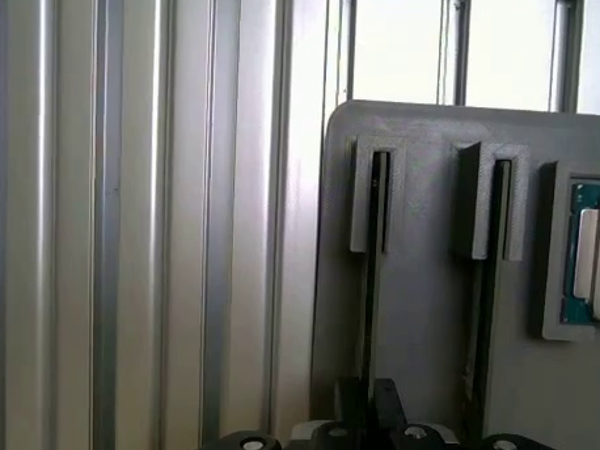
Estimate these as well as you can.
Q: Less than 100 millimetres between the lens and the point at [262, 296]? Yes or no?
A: no
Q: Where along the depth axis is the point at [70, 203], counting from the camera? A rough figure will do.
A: 185 millimetres
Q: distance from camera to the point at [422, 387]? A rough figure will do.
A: 170 millimetres
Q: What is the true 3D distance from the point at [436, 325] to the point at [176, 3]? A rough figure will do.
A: 142 millimetres
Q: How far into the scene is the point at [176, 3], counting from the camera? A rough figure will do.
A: 182 millimetres
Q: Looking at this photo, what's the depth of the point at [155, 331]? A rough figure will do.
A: 184 millimetres
